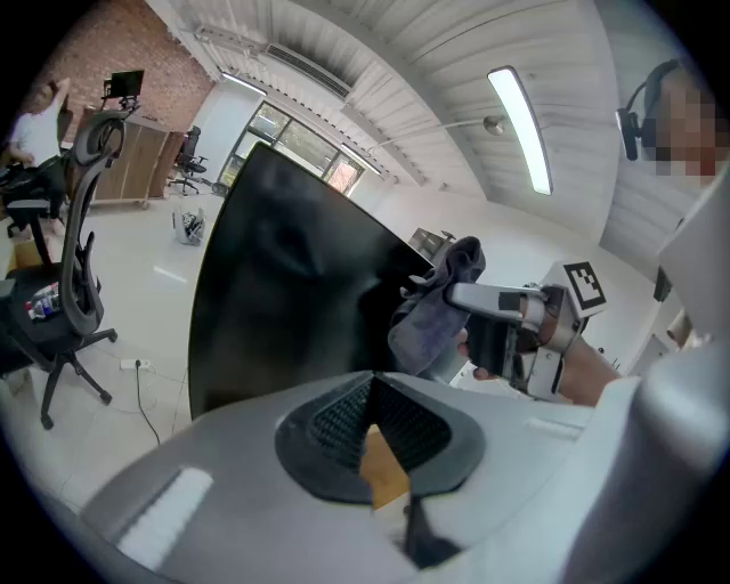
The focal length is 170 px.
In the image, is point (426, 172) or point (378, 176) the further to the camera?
point (378, 176)

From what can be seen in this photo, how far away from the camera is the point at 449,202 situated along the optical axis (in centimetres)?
285.9

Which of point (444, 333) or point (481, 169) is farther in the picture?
point (481, 169)

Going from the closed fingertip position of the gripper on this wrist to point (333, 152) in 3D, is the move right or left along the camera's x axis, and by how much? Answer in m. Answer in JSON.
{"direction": "left", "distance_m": 0.941}

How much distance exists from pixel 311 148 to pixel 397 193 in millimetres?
2617

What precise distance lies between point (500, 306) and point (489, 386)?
97.4 centimetres

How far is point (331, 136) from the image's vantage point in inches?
137.53

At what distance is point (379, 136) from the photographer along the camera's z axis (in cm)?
268.7

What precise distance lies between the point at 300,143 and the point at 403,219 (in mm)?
3420

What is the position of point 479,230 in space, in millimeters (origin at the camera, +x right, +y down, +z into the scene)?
(1710, -902, 2289)

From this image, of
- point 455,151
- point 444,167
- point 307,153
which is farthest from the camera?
point 307,153

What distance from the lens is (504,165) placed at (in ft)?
5.130

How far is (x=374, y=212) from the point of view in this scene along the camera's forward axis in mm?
4648

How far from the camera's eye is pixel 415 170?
10.882 ft

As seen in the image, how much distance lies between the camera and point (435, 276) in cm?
19.2

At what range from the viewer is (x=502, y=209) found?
2.086 m

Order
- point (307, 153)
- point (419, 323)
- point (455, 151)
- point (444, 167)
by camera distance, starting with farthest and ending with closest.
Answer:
point (307, 153) > point (444, 167) > point (455, 151) > point (419, 323)

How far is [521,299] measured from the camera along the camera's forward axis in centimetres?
14.6

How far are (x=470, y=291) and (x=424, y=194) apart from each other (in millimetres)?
4041

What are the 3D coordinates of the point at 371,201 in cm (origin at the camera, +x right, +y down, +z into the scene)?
(11.2, -257.5, 467.4)

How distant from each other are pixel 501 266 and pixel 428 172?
8.233ft

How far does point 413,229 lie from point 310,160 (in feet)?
11.215

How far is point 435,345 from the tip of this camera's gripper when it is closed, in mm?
101

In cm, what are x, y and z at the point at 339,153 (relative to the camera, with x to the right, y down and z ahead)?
(-78.3, -382.3, 405.2)

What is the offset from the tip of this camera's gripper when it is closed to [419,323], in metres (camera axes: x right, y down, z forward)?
(0.050, -0.016, 0.076)

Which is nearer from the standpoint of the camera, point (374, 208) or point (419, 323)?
point (419, 323)
